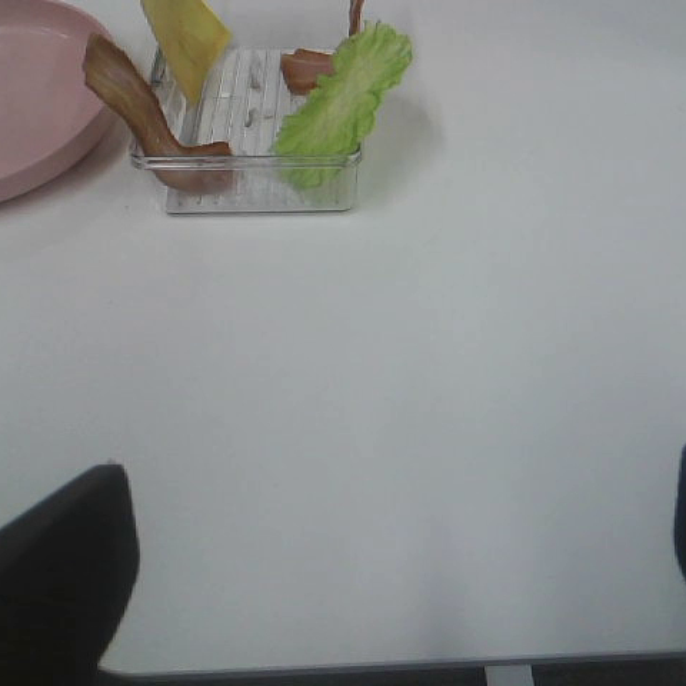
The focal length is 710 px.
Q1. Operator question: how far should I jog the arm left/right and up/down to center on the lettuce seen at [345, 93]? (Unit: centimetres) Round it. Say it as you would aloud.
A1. left: two centimetres / up: four centimetres

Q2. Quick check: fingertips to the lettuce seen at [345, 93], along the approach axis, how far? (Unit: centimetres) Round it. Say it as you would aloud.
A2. thirty-six centimetres

